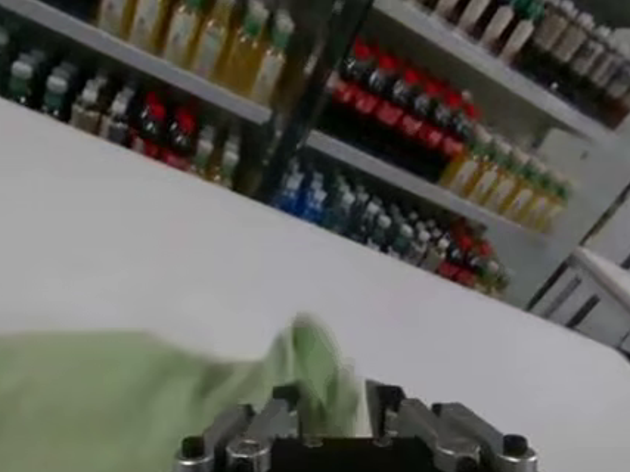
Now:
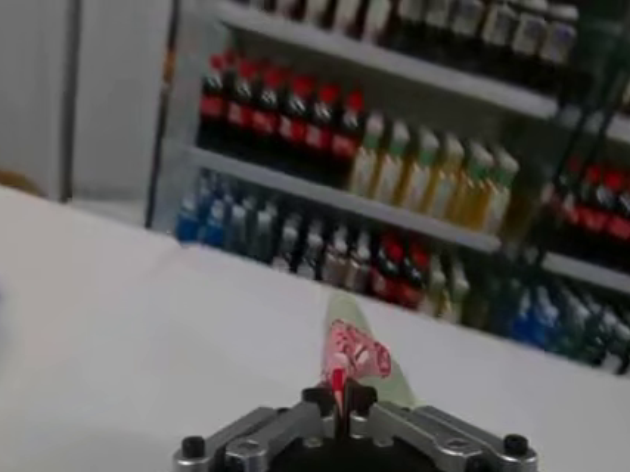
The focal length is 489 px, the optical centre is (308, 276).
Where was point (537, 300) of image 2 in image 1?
[310, 183]
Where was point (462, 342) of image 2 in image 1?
[112, 161]
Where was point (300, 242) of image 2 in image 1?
[37, 84]
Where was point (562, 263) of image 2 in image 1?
[329, 144]
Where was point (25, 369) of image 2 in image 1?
out of view
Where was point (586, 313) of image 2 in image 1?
[352, 200]
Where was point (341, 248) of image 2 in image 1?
[90, 99]
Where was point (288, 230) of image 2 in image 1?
[20, 66]
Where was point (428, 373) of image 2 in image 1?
[27, 179]
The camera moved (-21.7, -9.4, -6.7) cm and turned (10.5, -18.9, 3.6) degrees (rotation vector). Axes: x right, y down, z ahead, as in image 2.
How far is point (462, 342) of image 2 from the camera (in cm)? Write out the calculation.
In image 1: (112, 161)
Lens distortion: small
Corrected for the turn = (112, 161) rotated by (-10.5, 18.9, -3.6) degrees = (282, 265)
Shift in x = 282 − 462 = -180 px
Pixels from centre = 282 − 308 = -26 px
Depth = (focal length × move right − pixels from centre × move ahead) / shift = (489 × (-21.7) − (-26) × (-6.7)) / (-180) = (-10611.3 − 174.2) / (-180) = -10785.5 / (-180) = 59.9 cm
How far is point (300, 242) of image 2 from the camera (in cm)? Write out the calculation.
In image 1: (37, 84)
Lens distortion: small
Corrected for the turn = (37, 84) rotated by (-10.5, 18.9, -3.6) degrees = (222, 207)
Shift in x = 222 − 300 = -78 px
Pixels from centre = 222 − 308 = -86 px
Depth = (focal length × move right − pixels from centre × move ahead) / shift = (489 × (-21.7) − (-86) × (-6.7)) / (-78) = (-10611.3 − 576.2) / (-78) = -11187.5 / (-78) = 143.4 cm
